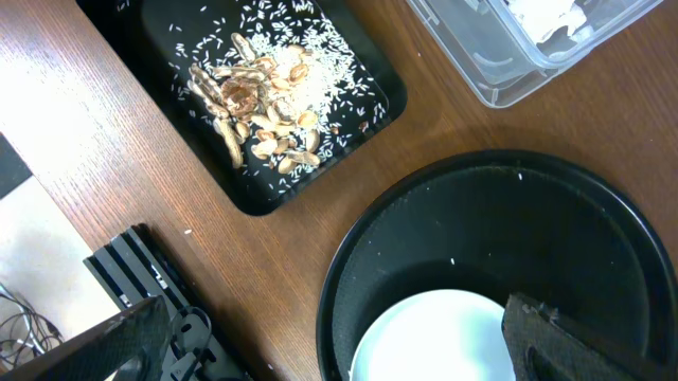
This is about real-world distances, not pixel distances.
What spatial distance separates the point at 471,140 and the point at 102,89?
37.9 centimetres

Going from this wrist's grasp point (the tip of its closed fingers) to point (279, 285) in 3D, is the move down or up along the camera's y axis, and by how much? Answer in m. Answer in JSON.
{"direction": "down", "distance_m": 0.064}

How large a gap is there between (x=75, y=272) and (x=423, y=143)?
1.346m

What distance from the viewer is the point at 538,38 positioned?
1.077 ft

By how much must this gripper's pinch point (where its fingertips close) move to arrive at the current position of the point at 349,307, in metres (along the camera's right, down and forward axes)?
(0.010, 0.087, 0.262)

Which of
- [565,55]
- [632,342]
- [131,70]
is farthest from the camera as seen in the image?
[632,342]

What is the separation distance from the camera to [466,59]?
0.343 m

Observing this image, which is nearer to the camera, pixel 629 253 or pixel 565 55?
pixel 565 55

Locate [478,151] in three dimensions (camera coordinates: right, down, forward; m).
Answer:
(0.137, -0.040, 0.341)

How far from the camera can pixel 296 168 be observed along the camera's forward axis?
347 mm

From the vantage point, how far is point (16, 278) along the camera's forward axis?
1.192 meters

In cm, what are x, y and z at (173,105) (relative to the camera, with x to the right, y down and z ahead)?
(-16.7, -8.7, 34.3)

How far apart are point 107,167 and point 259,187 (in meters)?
0.157

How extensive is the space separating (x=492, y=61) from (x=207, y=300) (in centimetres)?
37.9

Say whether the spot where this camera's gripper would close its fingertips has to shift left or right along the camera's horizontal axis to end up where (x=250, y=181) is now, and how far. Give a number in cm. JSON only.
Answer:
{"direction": "left", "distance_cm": 9.0}

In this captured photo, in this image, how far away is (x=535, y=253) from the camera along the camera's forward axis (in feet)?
1.173

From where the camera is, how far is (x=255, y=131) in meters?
0.343

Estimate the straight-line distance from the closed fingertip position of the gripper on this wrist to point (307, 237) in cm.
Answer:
26.3

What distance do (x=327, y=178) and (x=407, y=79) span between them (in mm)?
128

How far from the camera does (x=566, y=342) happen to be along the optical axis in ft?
0.229

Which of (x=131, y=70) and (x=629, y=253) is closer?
(x=131, y=70)

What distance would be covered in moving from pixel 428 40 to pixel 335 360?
0.342 m

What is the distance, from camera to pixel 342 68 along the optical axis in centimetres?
34.4

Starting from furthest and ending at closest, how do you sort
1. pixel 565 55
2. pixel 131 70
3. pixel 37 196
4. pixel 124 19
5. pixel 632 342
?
pixel 37 196
pixel 632 342
pixel 124 19
pixel 131 70
pixel 565 55

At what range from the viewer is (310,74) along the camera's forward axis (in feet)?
1.124

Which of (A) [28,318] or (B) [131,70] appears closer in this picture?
(B) [131,70]

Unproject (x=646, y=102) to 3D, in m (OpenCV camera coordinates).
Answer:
(0.319, -0.093, 0.354)
